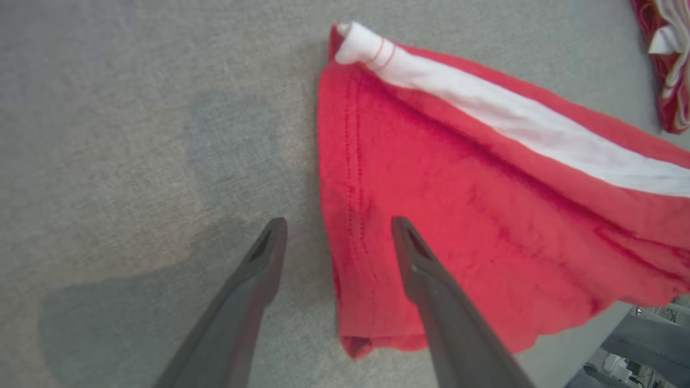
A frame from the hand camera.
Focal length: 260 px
the spot at [525, 80] camera range: 184 millimeters
the spot at [222, 232] depth from viewpoint: 113 millimeters
the spot at [483, 18] vs the spot at [196, 220] nearer: The spot at [196, 220]
measured depth of the spot at [333, 44]: 125 millimeters
measured depth of the spot at [60, 261]: 91 millimeters
